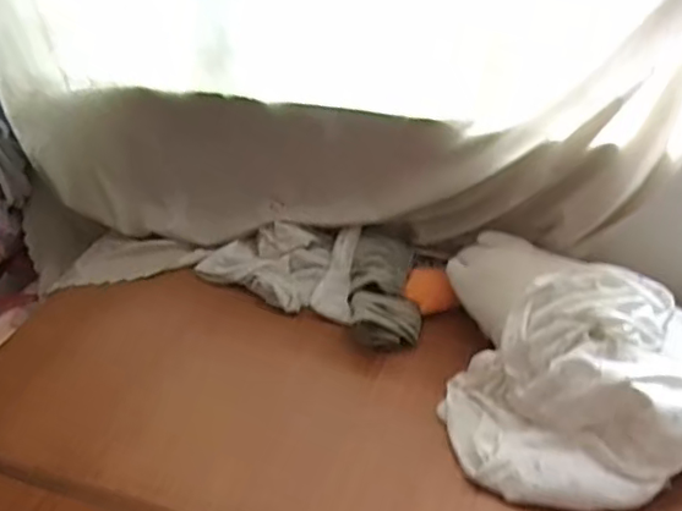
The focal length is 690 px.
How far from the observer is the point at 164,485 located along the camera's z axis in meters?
1.054

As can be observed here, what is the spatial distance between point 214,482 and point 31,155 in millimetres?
912

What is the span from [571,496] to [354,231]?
2.202 ft

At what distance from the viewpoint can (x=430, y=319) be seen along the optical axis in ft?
4.357

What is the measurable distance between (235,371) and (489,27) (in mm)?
757

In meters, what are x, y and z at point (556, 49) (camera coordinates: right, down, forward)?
(0.359, -0.344, 1.152)

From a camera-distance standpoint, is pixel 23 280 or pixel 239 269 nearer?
pixel 239 269

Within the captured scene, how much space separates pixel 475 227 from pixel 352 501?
0.573 m

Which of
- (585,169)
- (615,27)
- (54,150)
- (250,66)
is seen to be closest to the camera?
(615,27)

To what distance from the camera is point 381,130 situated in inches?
52.42

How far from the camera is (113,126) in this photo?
1512 millimetres

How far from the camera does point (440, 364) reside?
4.031 feet

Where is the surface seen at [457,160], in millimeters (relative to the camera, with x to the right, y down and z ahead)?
(216, -177, 1288)

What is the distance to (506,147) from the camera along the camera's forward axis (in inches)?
49.00

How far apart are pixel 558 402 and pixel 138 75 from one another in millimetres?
1045

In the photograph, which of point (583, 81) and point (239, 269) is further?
point (239, 269)

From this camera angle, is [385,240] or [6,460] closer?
[6,460]

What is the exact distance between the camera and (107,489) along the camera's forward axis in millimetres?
1054

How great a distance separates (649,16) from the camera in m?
1.042

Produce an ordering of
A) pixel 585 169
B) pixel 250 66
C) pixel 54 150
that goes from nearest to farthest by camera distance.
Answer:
pixel 585 169
pixel 250 66
pixel 54 150

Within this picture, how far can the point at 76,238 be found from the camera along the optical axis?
5.243 feet

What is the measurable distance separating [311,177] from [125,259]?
454mm

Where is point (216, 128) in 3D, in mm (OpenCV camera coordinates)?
(-266, -270, 1474)
